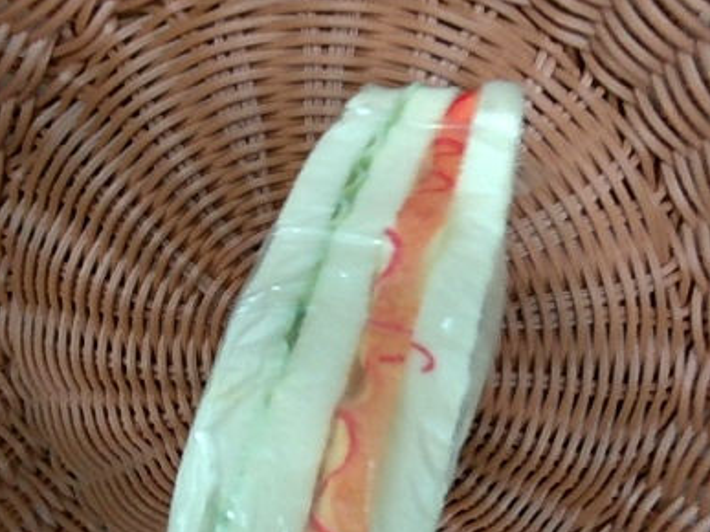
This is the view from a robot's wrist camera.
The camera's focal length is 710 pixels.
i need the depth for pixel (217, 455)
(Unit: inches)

4.8 inches

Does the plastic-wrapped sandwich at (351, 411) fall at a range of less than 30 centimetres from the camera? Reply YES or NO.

YES

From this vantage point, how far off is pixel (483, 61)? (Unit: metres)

0.202 metres

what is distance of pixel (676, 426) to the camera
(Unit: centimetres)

21.5 centimetres

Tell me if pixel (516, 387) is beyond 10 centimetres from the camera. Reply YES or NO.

YES

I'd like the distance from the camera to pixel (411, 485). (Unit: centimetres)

12.0 centimetres

